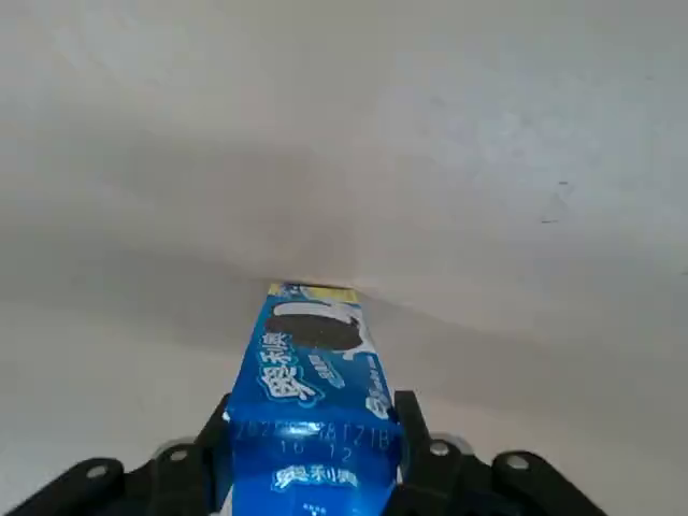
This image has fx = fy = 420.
[request] Which object has the greater depth, the spot at pixel <301, 291> or the upright blue packet at <312, 399>?
[reply] The spot at pixel <301, 291>
[request] Compared with the spot at pixel <19, 47>, is the spot at pixel <418, 473> farther from the camera? (yes/no)
[reply] No
[request] nearer the camera? the spot at pixel <115, 49> or the spot at pixel <530, 334>
[reply] The spot at pixel <115, 49>
[request] Say the depth of the spot at pixel <439, 235>.
[reply] 11.6 inches
